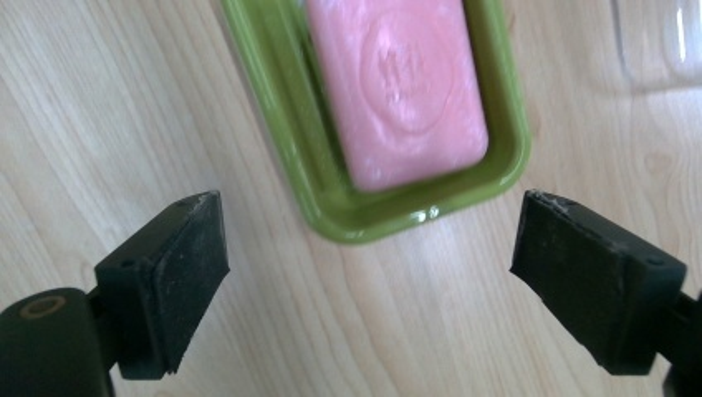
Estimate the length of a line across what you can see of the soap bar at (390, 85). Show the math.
Actual size: about 5.3 cm
Endpoints: (329, 98), (473, 69)
Size in pixels = sqrt((473 - 329)^2 + (98 - 69)^2) = 147 px
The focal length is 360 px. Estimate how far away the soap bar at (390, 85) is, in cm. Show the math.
Depth = focal length * actual size / size in pixels = 360 * 5.3 / 147 = 13.0 cm
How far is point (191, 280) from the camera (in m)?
0.079
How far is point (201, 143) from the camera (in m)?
0.163
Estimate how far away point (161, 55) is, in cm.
15.5
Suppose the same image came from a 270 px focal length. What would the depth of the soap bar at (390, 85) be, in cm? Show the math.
Depth = focal length * actual size / size in pixels = 270 * 5.3 / 147 = 9.7 cm
